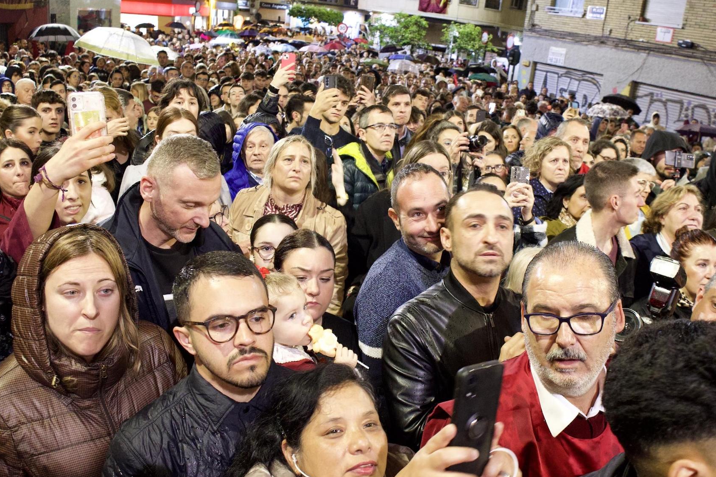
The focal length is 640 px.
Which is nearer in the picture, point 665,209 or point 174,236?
point 174,236

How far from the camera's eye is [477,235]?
272 cm

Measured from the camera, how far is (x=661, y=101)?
1849cm

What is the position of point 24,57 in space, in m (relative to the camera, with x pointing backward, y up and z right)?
(-14.06, 3.91, -7.21)

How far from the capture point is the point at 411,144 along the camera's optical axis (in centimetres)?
602

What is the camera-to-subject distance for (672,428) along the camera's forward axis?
1349 mm

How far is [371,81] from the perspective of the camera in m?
8.70

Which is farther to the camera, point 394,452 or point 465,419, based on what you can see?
point 394,452

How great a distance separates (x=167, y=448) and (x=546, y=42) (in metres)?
24.0

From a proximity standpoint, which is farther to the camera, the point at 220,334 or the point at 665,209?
the point at 665,209

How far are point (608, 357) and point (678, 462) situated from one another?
916mm

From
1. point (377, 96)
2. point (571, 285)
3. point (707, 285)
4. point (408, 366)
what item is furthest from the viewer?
point (377, 96)

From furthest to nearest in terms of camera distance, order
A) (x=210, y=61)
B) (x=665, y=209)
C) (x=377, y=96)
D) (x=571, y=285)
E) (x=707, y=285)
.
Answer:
(x=210, y=61)
(x=377, y=96)
(x=665, y=209)
(x=707, y=285)
(x=571, y=285)

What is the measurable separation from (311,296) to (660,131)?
22.5 ft

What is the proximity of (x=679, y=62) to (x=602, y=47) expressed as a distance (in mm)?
3280

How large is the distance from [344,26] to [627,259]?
29.8m

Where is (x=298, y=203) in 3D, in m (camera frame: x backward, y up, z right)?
(-4.39, 0.24, -0.41)

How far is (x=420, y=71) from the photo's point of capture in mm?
21167

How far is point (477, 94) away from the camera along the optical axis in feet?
52.1

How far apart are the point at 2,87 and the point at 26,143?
5280 millimetres

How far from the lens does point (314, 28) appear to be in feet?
150

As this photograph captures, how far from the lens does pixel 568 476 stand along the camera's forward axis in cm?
192

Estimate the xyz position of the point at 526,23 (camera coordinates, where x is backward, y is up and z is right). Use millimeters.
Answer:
(-25032, 8426, 6604)
